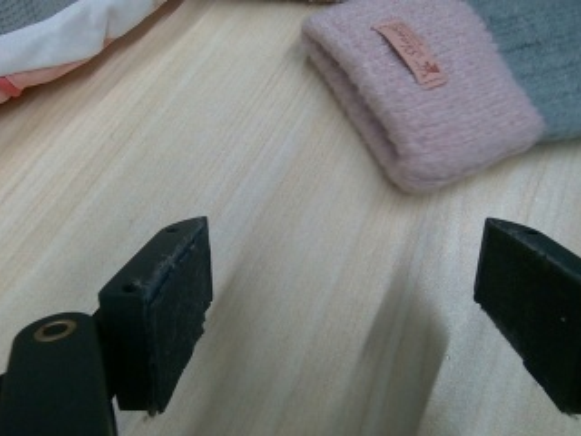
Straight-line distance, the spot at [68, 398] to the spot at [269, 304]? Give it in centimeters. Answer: around 7 centimeters
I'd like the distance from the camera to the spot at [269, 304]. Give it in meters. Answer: around 0.12 meters
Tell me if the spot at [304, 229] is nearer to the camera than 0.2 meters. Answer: yes
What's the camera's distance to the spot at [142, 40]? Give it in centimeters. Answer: around 15 centimeters
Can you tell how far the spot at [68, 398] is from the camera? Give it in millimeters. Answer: around 50 millimeters
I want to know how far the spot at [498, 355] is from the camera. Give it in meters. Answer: around 0.11 meters
